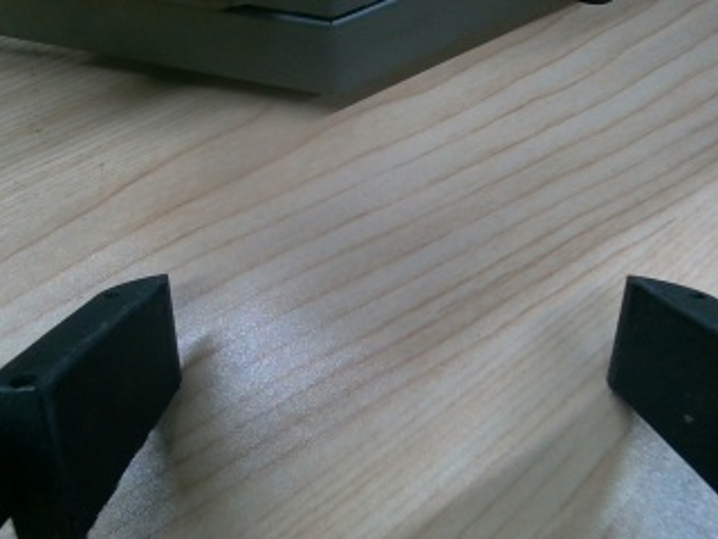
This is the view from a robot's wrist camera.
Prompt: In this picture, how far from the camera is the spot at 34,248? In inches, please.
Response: About 4.4 in

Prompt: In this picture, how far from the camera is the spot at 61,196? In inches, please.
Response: About 4.6 in

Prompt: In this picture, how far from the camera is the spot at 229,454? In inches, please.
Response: About 3.6 in

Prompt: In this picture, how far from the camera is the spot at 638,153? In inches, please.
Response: About 5.1 in

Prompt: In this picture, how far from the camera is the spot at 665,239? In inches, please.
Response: About 4.6 in

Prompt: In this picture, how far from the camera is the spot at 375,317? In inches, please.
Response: About 4.2 in

